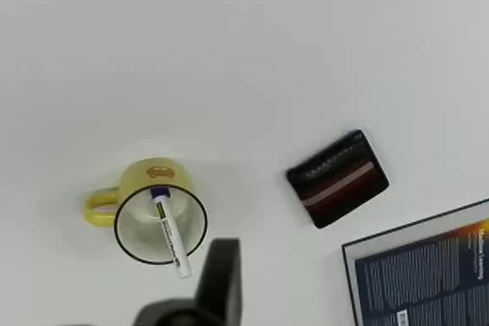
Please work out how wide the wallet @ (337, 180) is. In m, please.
Around 0.106 m
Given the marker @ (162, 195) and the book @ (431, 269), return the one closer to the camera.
The marker
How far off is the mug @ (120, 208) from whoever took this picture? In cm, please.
Around 62.7 cm
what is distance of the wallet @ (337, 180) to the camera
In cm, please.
Around 75.3 cm
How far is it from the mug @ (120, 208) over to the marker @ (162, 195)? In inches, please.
Around 2.2 in
